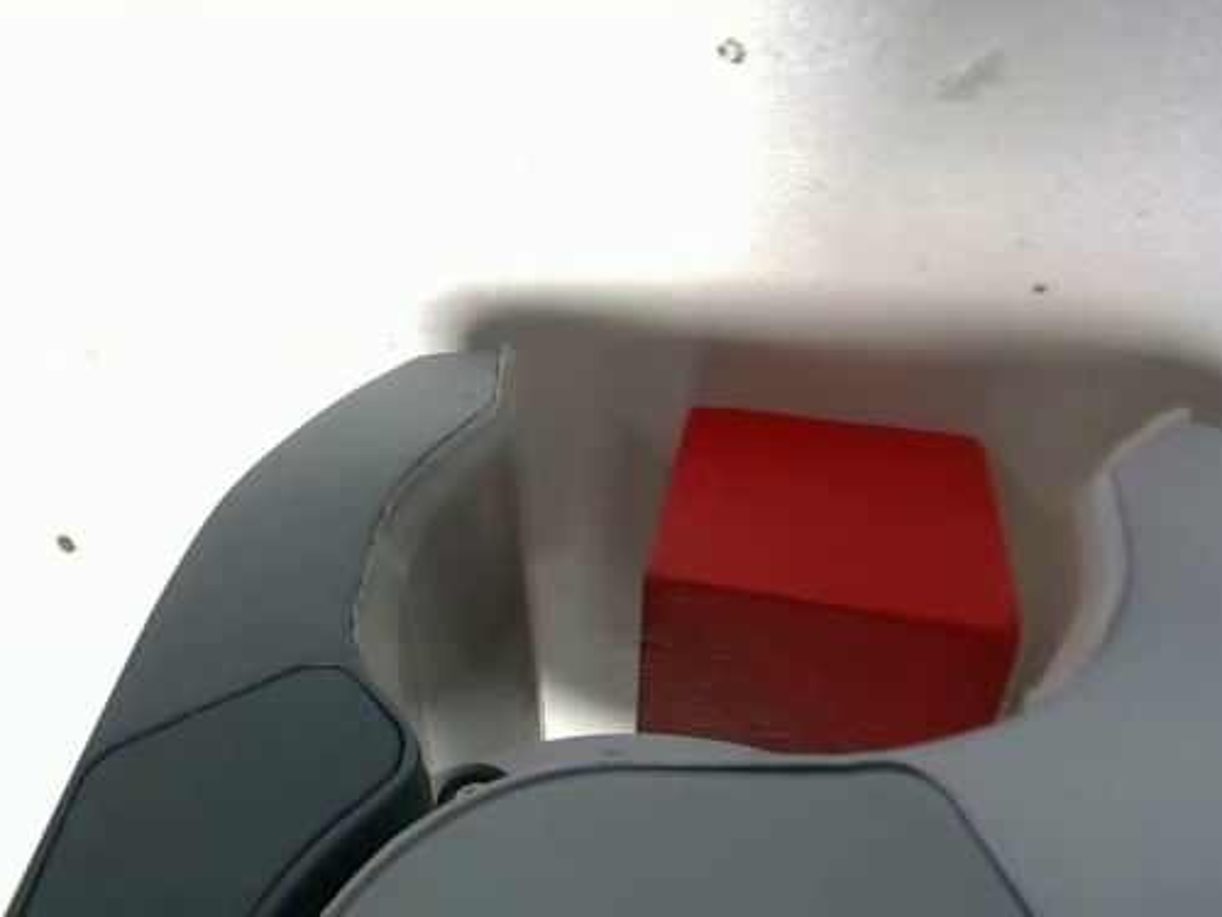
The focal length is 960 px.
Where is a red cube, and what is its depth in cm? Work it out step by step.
Pixel: (827, 575)
Opposite edges: (649, 568), (1016, 610)
Size in the image = √((1016 - 649)² + (610 - 568)²) = 369 px
Actual size ≈ 3.9 cm
Depth = focal length · actual size / size in the image = 960 · 3.9 / 369 = 10.1 cm
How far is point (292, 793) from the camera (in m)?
0.066
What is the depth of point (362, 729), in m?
0.070
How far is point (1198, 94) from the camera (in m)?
0.103
